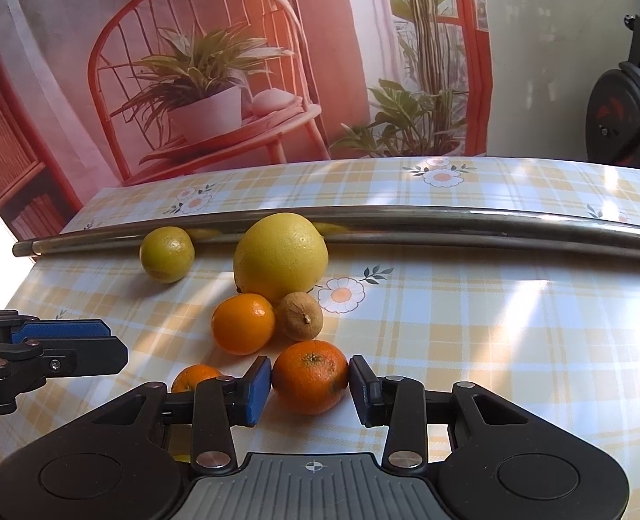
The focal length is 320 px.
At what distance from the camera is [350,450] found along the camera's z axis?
0.139 meters

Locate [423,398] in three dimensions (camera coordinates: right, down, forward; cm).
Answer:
(2.9, 3.7, 8.0)

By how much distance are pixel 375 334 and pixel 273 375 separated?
6.7cm

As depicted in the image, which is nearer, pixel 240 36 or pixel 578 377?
pixel 578 377

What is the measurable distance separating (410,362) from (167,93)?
1.900 ft

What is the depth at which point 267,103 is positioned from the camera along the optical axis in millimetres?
571

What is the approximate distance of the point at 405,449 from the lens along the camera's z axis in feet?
0.188

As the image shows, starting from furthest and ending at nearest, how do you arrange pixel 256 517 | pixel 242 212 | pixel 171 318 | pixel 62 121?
pixel 62 121, pixel 242 212, pixel 171 318, pixel 256 517

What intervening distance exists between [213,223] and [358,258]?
0.400 ft

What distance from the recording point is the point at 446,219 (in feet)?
0.673

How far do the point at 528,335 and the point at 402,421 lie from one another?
0.447 ft

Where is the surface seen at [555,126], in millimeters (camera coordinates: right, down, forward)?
(931, -553, 967)

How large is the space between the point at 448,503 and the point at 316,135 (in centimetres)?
68.9

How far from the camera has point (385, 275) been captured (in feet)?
0.711

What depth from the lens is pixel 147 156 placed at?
1.803 ft

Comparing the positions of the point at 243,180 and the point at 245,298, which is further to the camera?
the point at 243,180

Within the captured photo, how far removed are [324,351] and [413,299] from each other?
7.6 centimetres

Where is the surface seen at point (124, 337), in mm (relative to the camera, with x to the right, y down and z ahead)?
(-158, 60, 225)

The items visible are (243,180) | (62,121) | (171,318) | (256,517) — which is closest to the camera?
(256,517)

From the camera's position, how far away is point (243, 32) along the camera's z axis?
0.466m

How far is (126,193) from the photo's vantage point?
452 millimetres

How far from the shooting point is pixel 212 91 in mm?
515

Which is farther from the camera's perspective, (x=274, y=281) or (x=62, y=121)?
(x=62, y=121)
